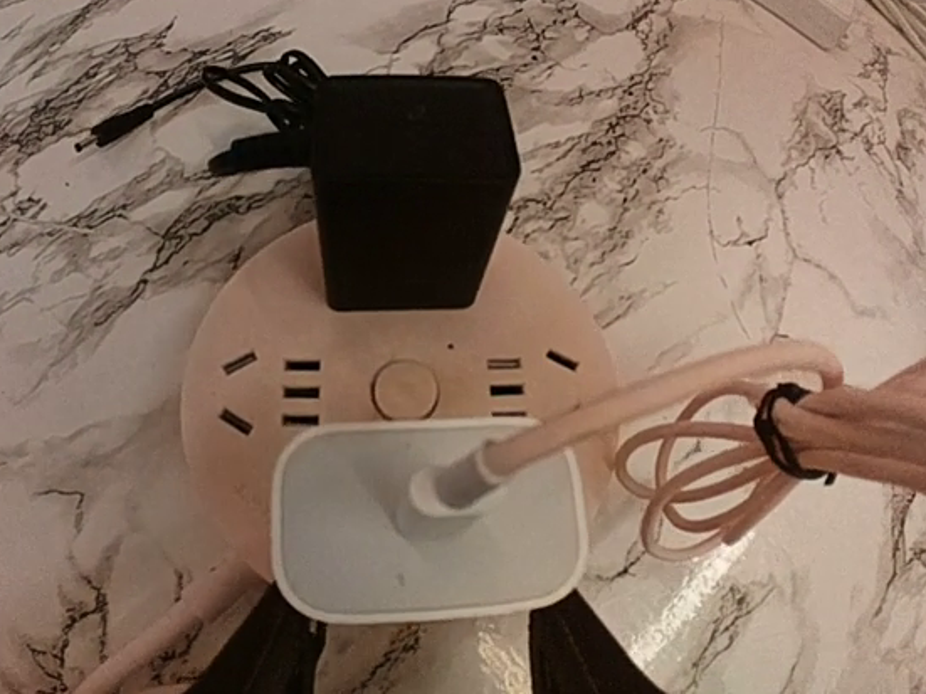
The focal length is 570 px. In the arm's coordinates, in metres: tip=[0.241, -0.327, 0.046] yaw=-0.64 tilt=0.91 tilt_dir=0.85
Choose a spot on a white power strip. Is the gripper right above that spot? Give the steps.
White power strip: at (814, 0)
Spot straight below the gripper: (421, 597)
Error right in the picture ≈ 0.248 m
Error up in the picture ≈ 0.281 m
Picture right, in the arm's axes = (cos(yaw), sin(yaw)) = (cos(-0.64), sin(-0.64)) = (0.802, -0.597)
Picture up, in the arm's axes = (-sin(yaw), cos(yaw)) = (0.597, 0.802)
Move = error right · picture right + error up · picture up = 0.248 · (0.802, -0.597) + 0.281 · (0.597, 0.802) = (0.367, 0.077) m
Target = tip + move = (0.241, -0.327) + (0.367, 0.077) = (0.608, -0.250) m
Distance to move = √(0.367² + 0.077²) = 0.375 m
Lined up (within 0.02 m)? 0.375 ≥ 0.02, so no
